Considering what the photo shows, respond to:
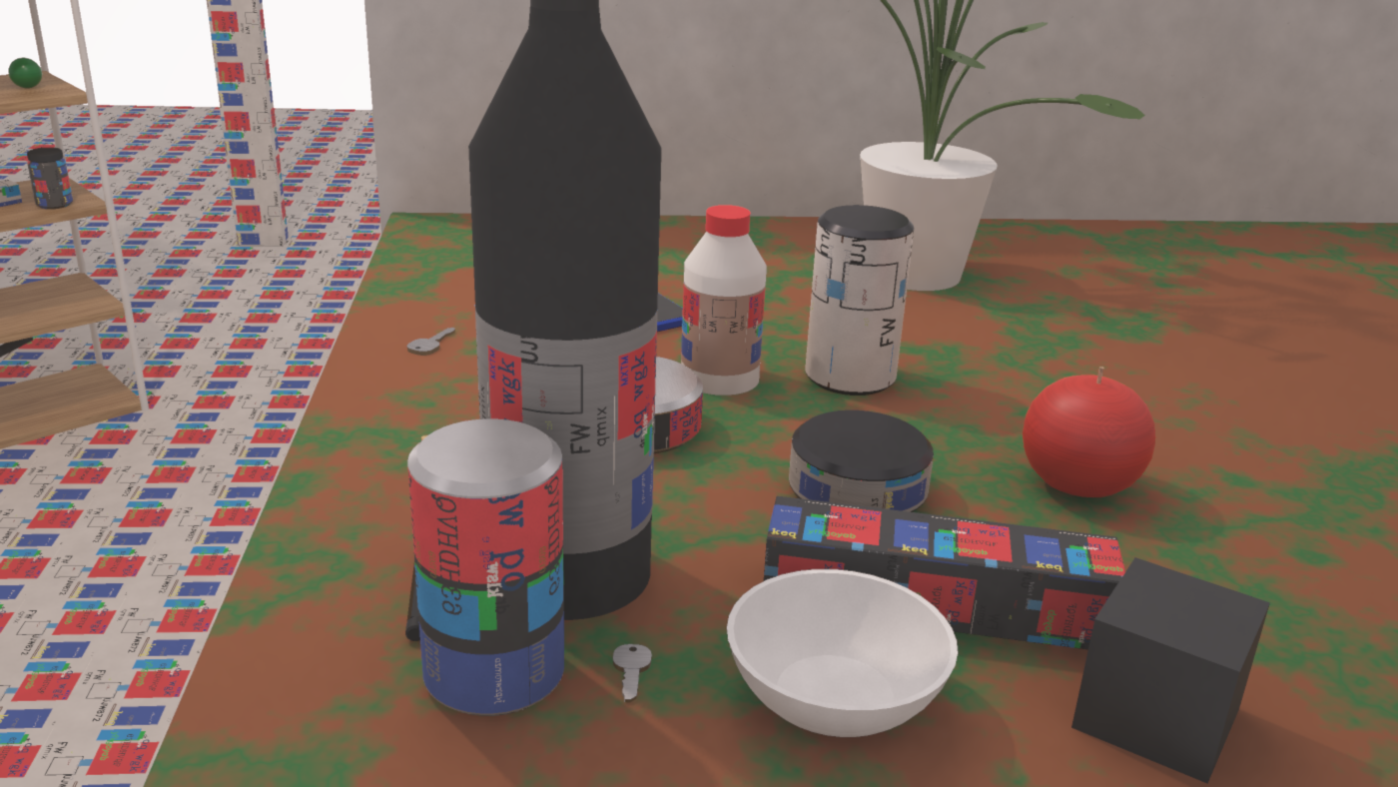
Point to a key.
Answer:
(428, 344)

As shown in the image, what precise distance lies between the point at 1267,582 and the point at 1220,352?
0.336m

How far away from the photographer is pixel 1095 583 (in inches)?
24.01

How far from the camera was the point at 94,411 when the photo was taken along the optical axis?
2561mm

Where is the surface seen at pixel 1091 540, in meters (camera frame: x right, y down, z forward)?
(0.202, 0.076, 0.640)

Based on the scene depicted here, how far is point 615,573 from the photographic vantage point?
24.86 inches

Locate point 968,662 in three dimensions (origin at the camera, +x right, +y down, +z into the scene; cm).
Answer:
(13.3, 13.3, 61.4)

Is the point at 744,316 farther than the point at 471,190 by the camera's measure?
Yes

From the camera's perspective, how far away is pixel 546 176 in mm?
532

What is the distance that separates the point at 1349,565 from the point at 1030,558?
0.222m

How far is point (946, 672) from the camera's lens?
1.796 feet

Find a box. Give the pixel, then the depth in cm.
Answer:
[958,565], 61.9 cm

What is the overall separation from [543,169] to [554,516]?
5.88 inches

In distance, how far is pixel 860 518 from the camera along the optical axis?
0.651 m

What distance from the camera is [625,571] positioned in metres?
0.636

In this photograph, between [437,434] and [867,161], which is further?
[867,161]

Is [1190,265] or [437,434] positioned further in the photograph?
[1190,265]

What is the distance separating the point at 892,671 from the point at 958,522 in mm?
96

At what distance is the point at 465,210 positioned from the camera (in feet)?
3.996
